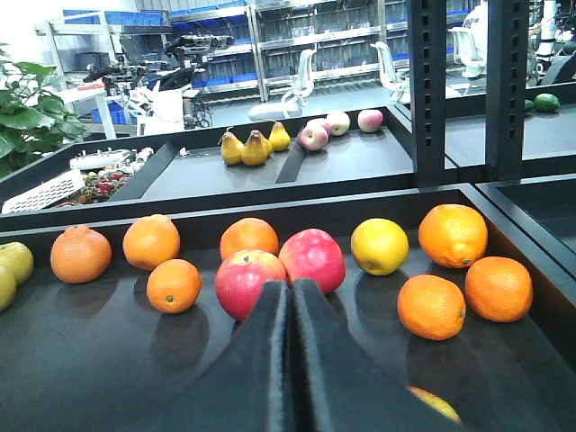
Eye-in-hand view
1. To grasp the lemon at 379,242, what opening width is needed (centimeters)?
roughly 8.3 cm
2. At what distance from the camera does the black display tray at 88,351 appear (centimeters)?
roughly 59.8 cm
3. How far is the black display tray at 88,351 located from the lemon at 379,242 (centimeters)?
roughly 42.0 cm
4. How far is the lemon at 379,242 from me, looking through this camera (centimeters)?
roughly 63.3 cm
